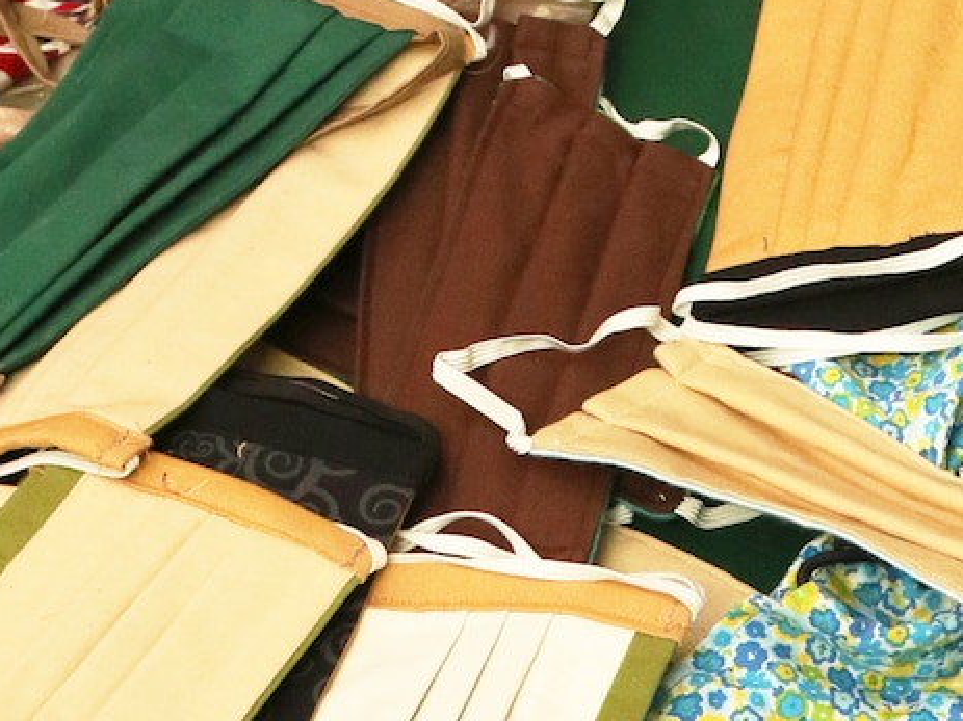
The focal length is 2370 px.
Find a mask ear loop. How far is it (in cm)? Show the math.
Location: (529, 343)
Edges: (450, 393), (662, 314)
Apparent size = √((662 - 450)² + (393 - 314)²) = 226 px
Actual size ≈ 7.3 cm
Distance from the camera = focal length · actual size / apparent size = 2370 · 7.3 / 226 = 76.6 cm
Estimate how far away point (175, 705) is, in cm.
68.9
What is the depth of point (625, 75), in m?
0.882
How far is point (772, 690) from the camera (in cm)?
71.0
